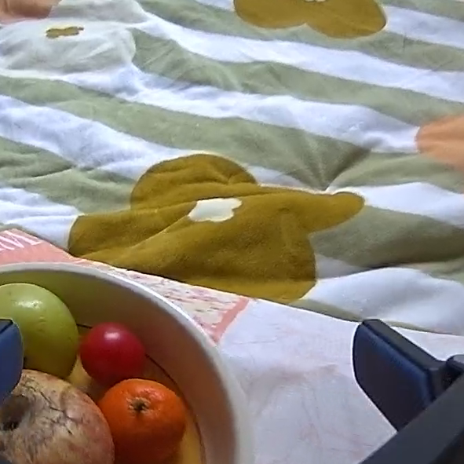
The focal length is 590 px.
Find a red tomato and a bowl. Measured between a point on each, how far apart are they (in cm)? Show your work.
Red tomato: pixel (112, 352), depth ≈ 26.0 cm
Bowl: pixel (186, 359), depth ≈ 25.9 cm
Gap in the image plane ≈ 3.4 cm
Depth gap = 26.0 − 25.9 = 0.1 cm
Distance = √(gap in the image plane² + depth gap²) = √(3.4² + 0.1²) = 3.4 cm
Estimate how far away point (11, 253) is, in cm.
35.8
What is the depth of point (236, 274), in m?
0.56
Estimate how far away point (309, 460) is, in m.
0.24
